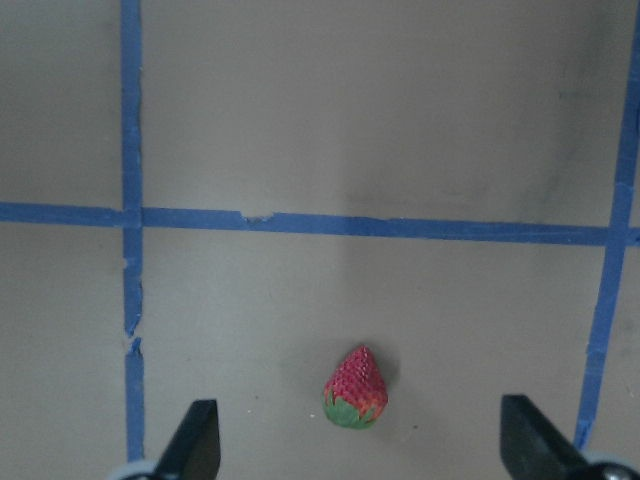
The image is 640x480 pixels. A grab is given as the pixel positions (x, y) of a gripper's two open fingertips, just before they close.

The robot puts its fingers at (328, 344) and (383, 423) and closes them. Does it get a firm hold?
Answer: Yes

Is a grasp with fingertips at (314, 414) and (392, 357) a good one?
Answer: Yes

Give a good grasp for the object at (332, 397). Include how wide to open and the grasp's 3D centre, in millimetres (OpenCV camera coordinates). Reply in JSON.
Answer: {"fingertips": [[302, 392], [403, 378]], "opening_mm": 53, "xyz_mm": [17, 75, 241]}

